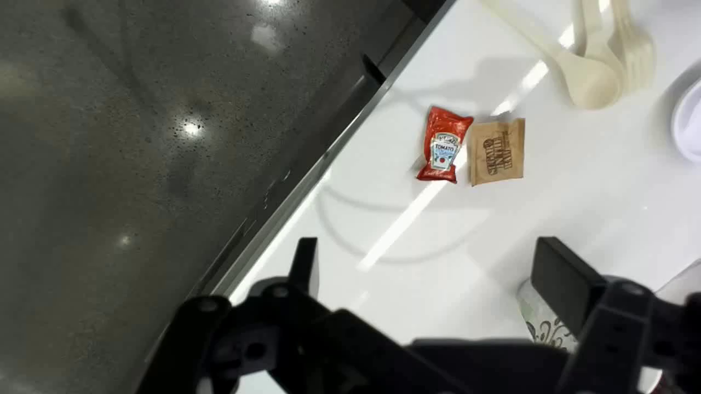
A gripper closing on the brown packet located at (495, 138) needs an opening of about 5 cm.
